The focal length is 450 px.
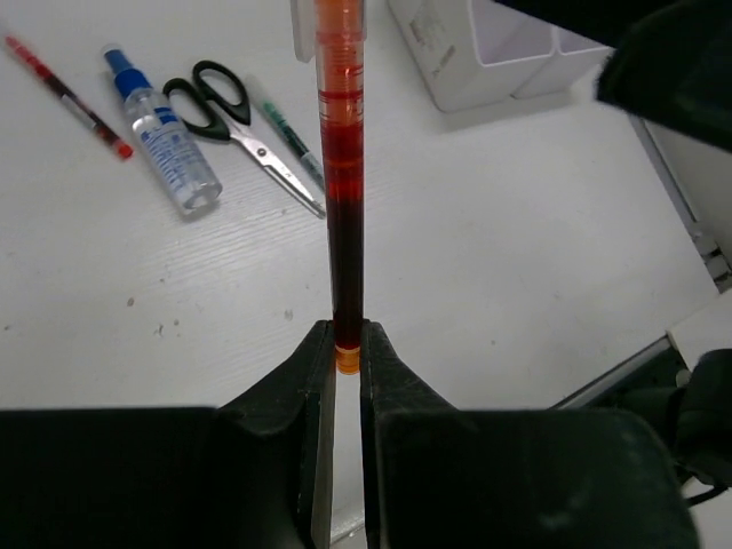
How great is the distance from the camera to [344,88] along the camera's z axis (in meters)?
0.09

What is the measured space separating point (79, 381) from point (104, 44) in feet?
0.83

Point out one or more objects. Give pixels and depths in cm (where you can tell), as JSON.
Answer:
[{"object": "blue-capped clear bottle", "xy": [172, 142]}, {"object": "black-handled scissors", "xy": [245, 140], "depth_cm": 35.5}, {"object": "table", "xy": [515, 252], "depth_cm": 42.3}, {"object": "red pen", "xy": [342, 195], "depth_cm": 10.6}, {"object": "organizer", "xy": [479, 74], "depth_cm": 38.3}]

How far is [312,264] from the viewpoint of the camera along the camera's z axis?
353 millimetres

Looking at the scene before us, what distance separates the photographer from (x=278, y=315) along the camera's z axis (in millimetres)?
334

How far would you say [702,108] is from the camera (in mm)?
62

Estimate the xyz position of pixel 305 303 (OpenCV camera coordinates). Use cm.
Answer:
(-4.8, 1.7, 34.3)

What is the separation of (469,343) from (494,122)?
23.1cm

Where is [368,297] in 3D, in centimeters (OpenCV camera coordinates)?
(0.0, 1.4, 36.1)

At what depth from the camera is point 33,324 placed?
280 millimetres

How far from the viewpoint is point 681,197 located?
0.55 m

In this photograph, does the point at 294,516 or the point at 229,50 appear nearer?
the point at 294,516

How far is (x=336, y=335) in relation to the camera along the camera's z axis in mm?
133

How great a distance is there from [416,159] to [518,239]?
4.88 inches

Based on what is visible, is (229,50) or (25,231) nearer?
(25,231)

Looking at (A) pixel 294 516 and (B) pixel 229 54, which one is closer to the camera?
(A) pixel 294 516

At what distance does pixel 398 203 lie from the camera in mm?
393

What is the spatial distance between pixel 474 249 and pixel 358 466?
210 mm
